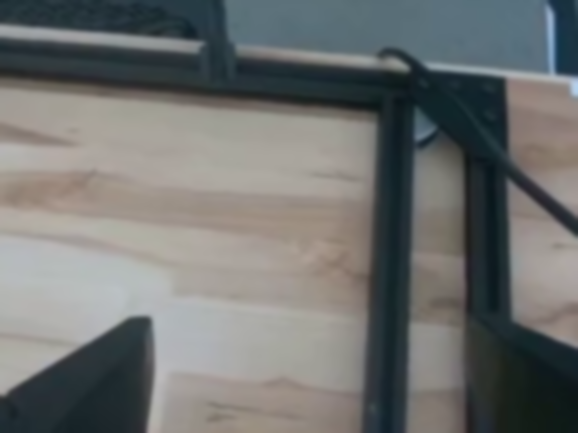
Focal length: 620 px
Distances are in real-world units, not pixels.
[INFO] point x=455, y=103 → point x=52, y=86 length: 26.4cm
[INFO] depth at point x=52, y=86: 41.1cm
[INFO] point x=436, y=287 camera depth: 36.5cm
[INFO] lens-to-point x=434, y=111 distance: 38.9cm
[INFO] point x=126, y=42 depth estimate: 41.7cm
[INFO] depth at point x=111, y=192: 38.0cm
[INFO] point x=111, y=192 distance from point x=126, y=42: 11.0cm
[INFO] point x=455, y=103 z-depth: 38.7cm
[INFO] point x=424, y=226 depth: 38.0cm
